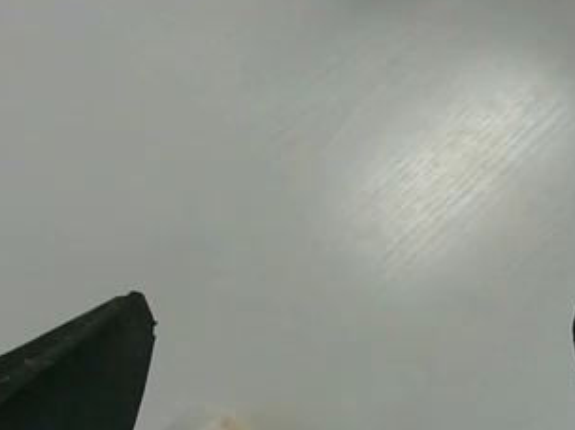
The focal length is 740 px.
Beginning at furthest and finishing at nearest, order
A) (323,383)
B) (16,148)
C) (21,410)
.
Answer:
(16,148), (323,383), (21,410)

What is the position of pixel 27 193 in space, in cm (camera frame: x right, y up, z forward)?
(-12.5, 1.0, 37.9)

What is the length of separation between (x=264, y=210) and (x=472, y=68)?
0.129 meters

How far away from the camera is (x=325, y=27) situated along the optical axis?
0.382m

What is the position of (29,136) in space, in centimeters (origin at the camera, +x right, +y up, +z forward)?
(-12.5, 3.8, 38.3)

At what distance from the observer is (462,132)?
36.9 cm

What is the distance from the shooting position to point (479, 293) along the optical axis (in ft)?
1.170

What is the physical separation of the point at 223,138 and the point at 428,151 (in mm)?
103

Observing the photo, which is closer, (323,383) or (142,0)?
(323,383)

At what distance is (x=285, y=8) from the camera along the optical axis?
1.264 ft

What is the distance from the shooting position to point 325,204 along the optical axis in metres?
0.368

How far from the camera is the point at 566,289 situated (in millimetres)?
354

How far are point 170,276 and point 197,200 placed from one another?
0.039 m

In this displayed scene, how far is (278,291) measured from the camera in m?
0.364

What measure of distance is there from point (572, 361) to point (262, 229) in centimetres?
16.6

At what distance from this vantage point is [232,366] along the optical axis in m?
0.360

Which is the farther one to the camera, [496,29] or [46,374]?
[496,29]

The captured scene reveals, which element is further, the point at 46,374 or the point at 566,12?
the point at 566,12

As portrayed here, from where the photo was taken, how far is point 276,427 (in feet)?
1.162

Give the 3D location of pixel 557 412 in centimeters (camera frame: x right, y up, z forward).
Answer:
(13.1, -9.7, 34.5)

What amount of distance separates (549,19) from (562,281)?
13.8 centimetres

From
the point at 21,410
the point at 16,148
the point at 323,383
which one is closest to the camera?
the point at 21,410

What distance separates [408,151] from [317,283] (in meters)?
0.080
